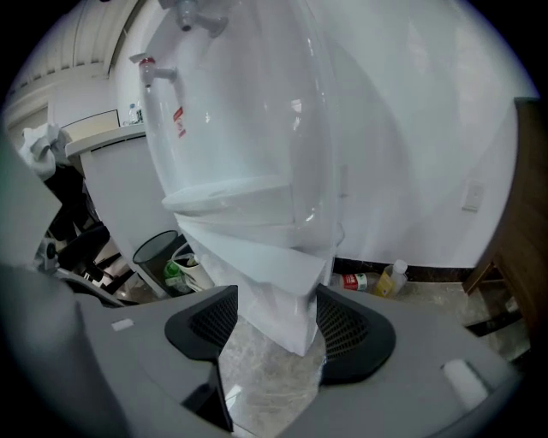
Between the surface at 361,266 and the surface at 170,177, the nearer to the camera turns out to be the surface at 170,177.
The camera's distance to the surface at 384,174 is greater than its distance to the surface at 231,174 by 124 mm.
The scene depth at the surface at 366,207 is 315 mm.
Judging by eye, the surface at 383,292 is 311 mm from the camera.
From the viewpoint of this photo, the surface at 201,273 is 364 mm away.
